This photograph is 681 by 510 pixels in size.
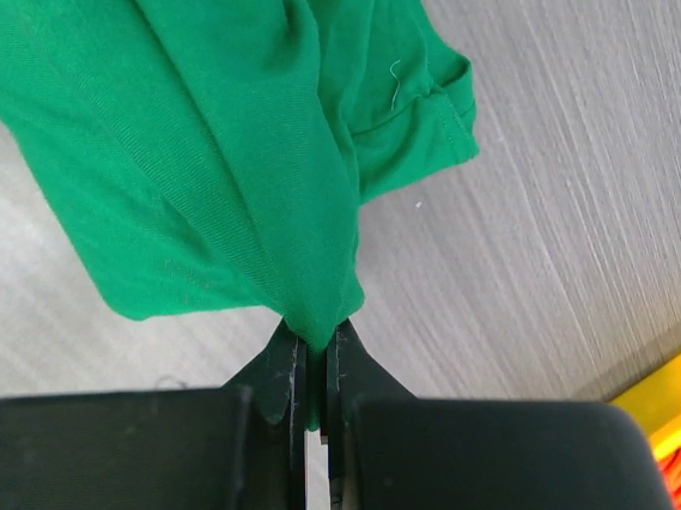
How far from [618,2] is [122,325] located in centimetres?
34.6

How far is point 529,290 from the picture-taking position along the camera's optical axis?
13.03 inches

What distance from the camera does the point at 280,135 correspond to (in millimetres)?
116

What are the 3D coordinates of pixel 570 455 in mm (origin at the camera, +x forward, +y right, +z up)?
(32, 16, -14)

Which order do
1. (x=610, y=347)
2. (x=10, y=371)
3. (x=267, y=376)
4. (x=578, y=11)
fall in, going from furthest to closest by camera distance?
(x=610, y=347), (x=578, y=11), (x=10, y=371), (x=267, y=376)

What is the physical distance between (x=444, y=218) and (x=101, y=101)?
220mm

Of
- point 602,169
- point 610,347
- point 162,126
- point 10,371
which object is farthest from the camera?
point 610,347

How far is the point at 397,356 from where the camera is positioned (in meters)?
0.32

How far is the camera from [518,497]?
30mm

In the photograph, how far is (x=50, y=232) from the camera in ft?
0.76

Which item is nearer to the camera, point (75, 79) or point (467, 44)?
point (75, 79)

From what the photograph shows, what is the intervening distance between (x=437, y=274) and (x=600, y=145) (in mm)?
138

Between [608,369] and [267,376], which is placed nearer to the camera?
[267,376]

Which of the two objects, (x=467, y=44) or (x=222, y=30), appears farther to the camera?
(x=467, y=44)

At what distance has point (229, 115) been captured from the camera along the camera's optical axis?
0.359 ft

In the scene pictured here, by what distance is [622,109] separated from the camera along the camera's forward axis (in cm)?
30.9

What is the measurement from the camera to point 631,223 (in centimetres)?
34.0

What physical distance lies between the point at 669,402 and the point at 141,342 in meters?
0.38

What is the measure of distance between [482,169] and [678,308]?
226mm

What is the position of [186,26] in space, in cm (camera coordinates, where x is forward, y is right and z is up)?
(11.0, -3.6, 5.4)

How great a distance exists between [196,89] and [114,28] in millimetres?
26

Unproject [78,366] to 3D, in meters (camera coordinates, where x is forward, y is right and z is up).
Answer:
(0.255, -0.147, -0.063)

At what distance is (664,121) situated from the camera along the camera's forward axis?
322 millimetres
